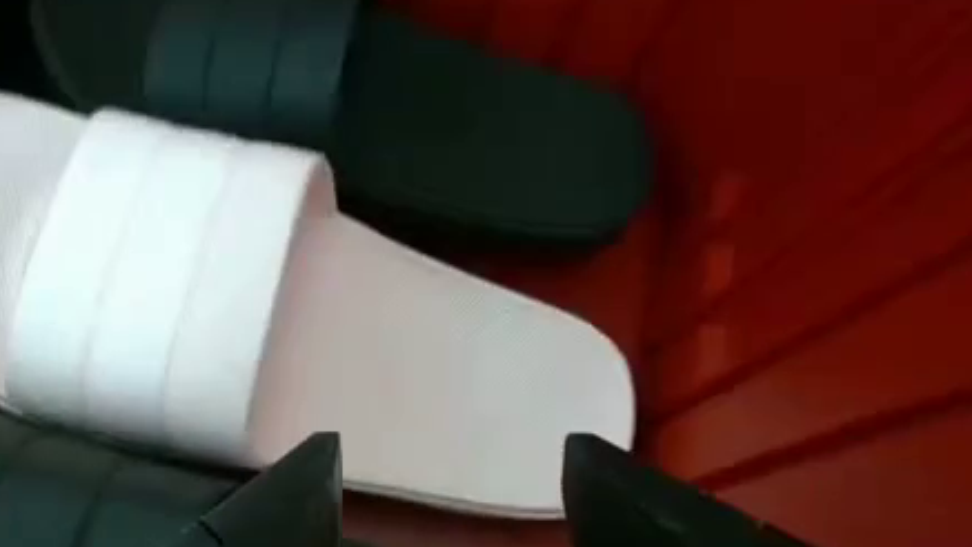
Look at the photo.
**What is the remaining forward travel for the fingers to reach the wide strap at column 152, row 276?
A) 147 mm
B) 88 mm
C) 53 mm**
B)

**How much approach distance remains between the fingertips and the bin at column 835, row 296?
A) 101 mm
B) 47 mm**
A)

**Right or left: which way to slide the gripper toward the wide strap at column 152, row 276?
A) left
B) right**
A)

